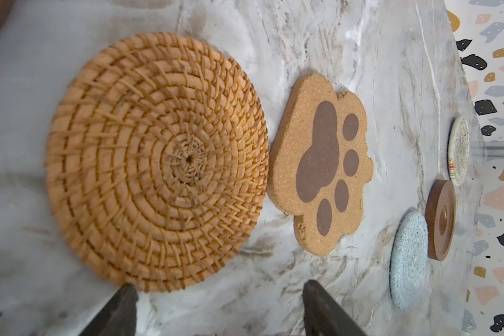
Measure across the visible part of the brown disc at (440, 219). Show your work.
True size: about 10.7 cm
Opposite edges: (440, 179), (440, 260)
Apparent size = 260 - 179 = 81 px
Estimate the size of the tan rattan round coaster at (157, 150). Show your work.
True size: about 10.4 cm
Opposite edges: (45, 162), (267, 162)
Apparent size = 267 - 45 = 222 px
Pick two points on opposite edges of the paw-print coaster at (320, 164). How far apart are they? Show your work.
True size: about 10.5 cm
Opposite edges: (302, 246), (337, 93)
Apparent size = sqrt((337 - 302)^2 + (246 - 93)^2) = 157 px
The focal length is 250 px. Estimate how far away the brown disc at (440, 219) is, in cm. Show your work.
Distance = focal length * true size / apparent size = 250 * 10.7 / 81 = 33.0 cm
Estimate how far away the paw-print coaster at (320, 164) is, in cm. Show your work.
Distance = focal length * true size / apparent size = 250 * 10.5 / 157 = 16.7 cm
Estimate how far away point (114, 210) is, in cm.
9.7
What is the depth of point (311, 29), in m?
0.170
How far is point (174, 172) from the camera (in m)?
0.110
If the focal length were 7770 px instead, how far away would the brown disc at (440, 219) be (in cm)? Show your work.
Distance = focal length * true size / apparent size = 7770 * 10.7 / 81 = 1026.4 cm
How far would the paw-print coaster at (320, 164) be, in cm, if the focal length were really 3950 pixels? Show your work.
Distance = focal length * true size / apparent size = 3950 * 10.5 / 157 = 264.2 cm
